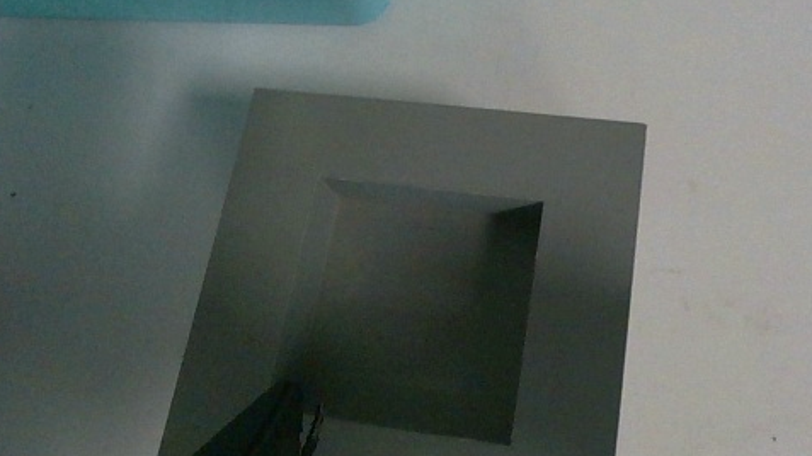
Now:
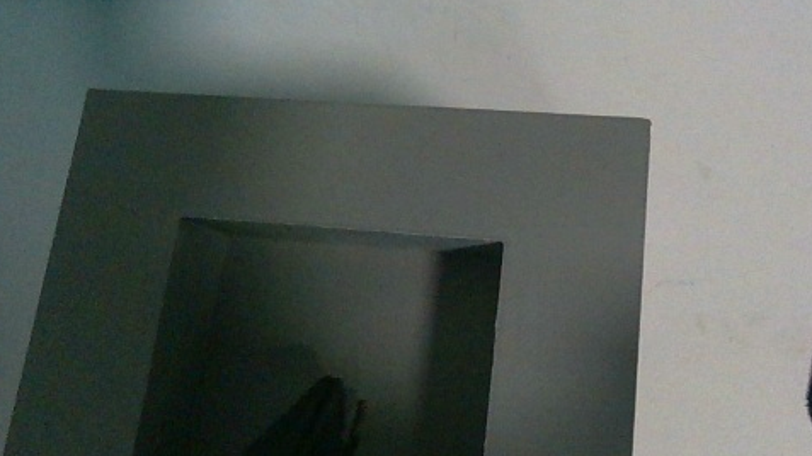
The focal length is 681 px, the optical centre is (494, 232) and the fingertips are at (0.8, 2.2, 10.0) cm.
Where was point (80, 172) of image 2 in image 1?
[250, 144]
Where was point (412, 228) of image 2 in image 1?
[480, 190]
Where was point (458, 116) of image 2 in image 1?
[508, 116]
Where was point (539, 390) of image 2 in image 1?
[566, 298]
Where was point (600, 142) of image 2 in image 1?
[609, 138]
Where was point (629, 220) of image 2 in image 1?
[627, 192]
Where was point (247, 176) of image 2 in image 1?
[367, 150]
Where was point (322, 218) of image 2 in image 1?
[418, 181]
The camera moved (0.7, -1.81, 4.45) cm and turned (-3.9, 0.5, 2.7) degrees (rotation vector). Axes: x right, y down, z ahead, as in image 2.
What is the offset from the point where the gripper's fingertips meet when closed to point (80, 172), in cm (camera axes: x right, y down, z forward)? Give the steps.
Match in image 1: (250, 144)
Lens distortion: small
Without the rotation = (250, 144) rotated by (3.9, -0.5, -2.7) degrees = (236, 108)
Shift in x = 236 - 80 = 156 px
Pixels from centre = 236 - 494 = -258 px
Depth = (focal length * move right - pixels from centre * move ahead) / shift = (681 * 0.7 - (-258) * 4.45) / 156 = (476.7 - (-1148.1)) / 156 = 1624.8 / 156 = 10.4 cm
Right of the camera = (x - centre x) * depth / focal length = (80 - 494) * 10.4 / 681 = -6.3 cm
Down from the camera = (y - centre y) * depth / focal length = (172 - 232) * 10.4 / 681 = -0.9 cm
From the fingertips = (right, down, depth) - fingertips = (-6.3, -0.9, 10.4) - (0.8, 2.2, 10.0) = (-7.1, -3.1, 0.4) cm
Would closing now pinch that exact spot? no
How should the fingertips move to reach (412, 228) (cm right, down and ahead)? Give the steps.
Match in image 1: (480, 190)
Lens distortion: small
Without the rotation = (480, 190) rotated by (3.9, -0.5, -2.7) degrees = (471, 144)
Shift in y = 144 - 228 = -84 px
Pixels from centre = 144 - 232 = -88 px
Depth = (focal length * move down - pixels from centre * move ahead) / shift = (681 * (-1.81) - (-88) * 4.45) / (-84) = (-1232.61 - (-391.6)) / (-84) = -841.01 / (-84) = 10.0 cm
Right of the camera = (x - centre x) * depth / focal length = (412 - 494) * 10.0 / 681 = -1.2 cm
Down from the camera = (y - centre y) * depth / focal length = (228 - 232) * 10.0 / 681 = -0.1 cm
From the fingertips = (right, down, depth) - fingertips = (-1.2, -0.1, 10.0) - (0.8, 2.2, 10.0) = (-2.0, -2.3, 0.0) cm
Would closing now pinch that exact spot? no
